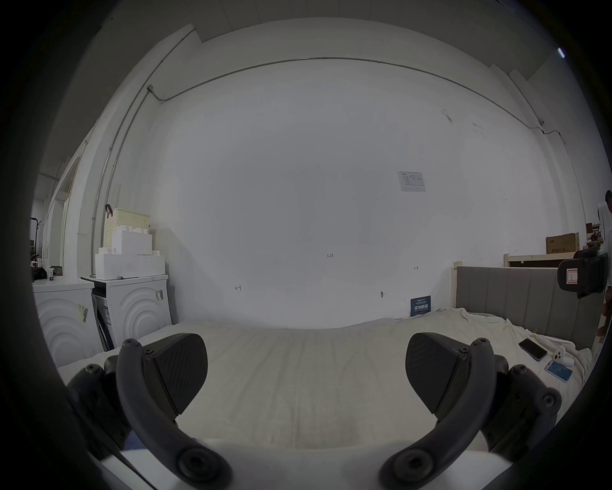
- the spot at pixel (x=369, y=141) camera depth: 4.0 ft.
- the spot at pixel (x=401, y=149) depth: 3.9 ft.
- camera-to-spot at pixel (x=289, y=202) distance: 4.0 ft.
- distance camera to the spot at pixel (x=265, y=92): 4.3 ft.
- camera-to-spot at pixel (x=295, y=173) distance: 4.0 ft.
